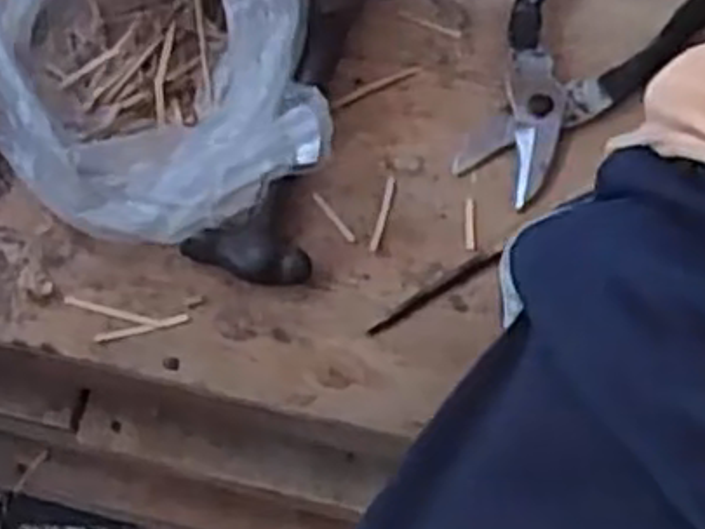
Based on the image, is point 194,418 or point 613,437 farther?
point 194,418

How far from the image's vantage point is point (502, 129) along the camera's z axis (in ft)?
1.66

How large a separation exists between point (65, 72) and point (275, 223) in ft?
0.40

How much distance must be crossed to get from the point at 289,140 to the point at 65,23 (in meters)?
0.14

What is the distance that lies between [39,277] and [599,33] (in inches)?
10.80

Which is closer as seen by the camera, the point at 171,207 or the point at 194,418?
the point at 171,207

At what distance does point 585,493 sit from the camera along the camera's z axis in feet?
1.01

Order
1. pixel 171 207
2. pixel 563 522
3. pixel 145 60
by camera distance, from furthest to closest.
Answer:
pixel 145 60 → pixel 171 207 → pixel 563 522

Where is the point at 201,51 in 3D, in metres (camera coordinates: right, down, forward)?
(-0.068, -0.096, 0.499)

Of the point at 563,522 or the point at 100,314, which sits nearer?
the point at 563,522

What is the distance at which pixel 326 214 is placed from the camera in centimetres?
49.2

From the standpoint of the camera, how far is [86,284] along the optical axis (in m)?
0.47

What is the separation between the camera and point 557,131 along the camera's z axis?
0.51m

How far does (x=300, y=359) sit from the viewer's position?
1.538 feet

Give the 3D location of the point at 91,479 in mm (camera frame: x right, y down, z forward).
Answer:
(-135, 112, 569)

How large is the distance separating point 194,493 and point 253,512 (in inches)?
1.26

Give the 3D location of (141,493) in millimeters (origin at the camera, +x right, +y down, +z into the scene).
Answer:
(-108, 118, 568)

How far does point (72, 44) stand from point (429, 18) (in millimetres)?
165

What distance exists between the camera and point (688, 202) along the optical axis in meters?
0.34

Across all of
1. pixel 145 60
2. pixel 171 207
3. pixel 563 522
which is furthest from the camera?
pixel 145 60

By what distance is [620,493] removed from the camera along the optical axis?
309 mm

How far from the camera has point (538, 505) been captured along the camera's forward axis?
1.014 feet
